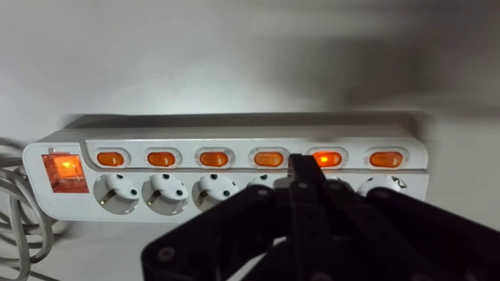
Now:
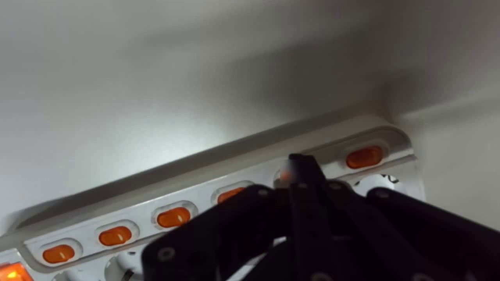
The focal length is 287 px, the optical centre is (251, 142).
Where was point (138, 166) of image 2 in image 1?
[192, 108]
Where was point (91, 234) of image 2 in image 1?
[142, 151]
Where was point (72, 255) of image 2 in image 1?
[121, 163]
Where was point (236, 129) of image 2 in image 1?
[284, 103]
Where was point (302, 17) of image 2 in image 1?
[375, 26]
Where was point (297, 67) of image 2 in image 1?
[354, 67]
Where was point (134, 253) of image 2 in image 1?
[169, 177]
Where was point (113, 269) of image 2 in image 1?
[147, 186]
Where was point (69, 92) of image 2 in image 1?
[157, 28]
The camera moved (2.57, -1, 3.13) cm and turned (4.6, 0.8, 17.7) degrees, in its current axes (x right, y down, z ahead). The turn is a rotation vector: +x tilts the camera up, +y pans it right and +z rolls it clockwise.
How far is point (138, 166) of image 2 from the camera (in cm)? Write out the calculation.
Same point in image 1: (192, 108)
Lens distortion: small
Corrected for the turn = (192, 108) rotated by (-4.6, -0.8, -17.7) degrees = (184, 151)
Disparity in x = 184 - 138 = 46 px
Pixels from centre = 184 - 251 = -67 px
Depth = (focal length * move right - pixels from centre * move ahead) / disparity = (287 * 2.57 - (-67) * 3.13) / 46 = (737.59 - (-209.71)) / 46 = 947.3 / 46 = 20.6 cm
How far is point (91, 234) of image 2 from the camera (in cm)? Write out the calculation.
Same point in image 1: (142, 151)
Lens distortion: small
Corrected for the turn = (142, 151) rotated by (-4.6, -0.8, -17.7) degrees = (148, 208)
Disparity in x = 148 - 91 = 57 px
Pixels from centre = 148 - 251 = -103 px
Depth = (focal length * move right - pixels from centre * move ahead) / disparity = (287 * 2.57 - (-103) * 3.13) / 57 = (737.59 - (-322.39)) / 57 = 1059.98 / 57 = 18.6 cm
